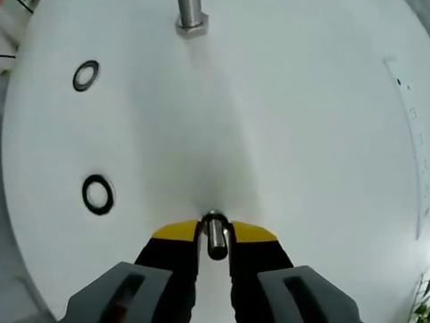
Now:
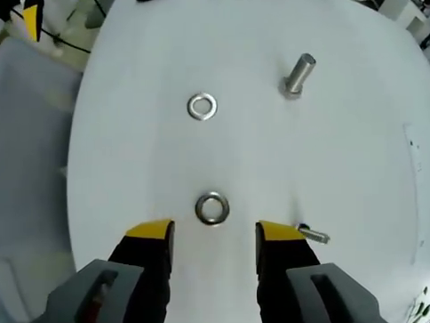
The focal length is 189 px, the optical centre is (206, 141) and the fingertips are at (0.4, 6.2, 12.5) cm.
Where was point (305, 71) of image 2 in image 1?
out of view
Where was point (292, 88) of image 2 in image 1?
[190, 21]
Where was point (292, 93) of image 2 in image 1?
[190, 28]
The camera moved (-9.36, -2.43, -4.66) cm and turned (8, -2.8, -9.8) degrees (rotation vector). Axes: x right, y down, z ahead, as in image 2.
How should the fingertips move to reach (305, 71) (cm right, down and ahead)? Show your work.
Same point in image 1: out of view, so can't triangulate
Estimated depth ≈ 17.5 cm
Right of the camera ≈ 10.7 cm
Down from the camera ≈ -7.5 cm
Offset = (right, down, depth) − fingertips = (10.7, -7.5, 17.5) − (0.4, 6.2, 12.5) = (10.3, -13.7, 5.0) cm
If I closed now, would that point be between the fingertips? no
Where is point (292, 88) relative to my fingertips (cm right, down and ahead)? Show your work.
Same point in image 1: (190, 21)
Lens distortion: too large to triangulate
Estimated depth ≈ 20.8 cm
Right of the camera ≈ 10.5 cm
Down from the camera ≈ -6.4 cm
Offset = (right, down, depth) − fingertips = (10.5, -6.4, 20.8) − (0.4, 6.2, 12.5) = (10.1, -12.6, 8.3) cm
If I closed now, would that point be between the fingertips? no
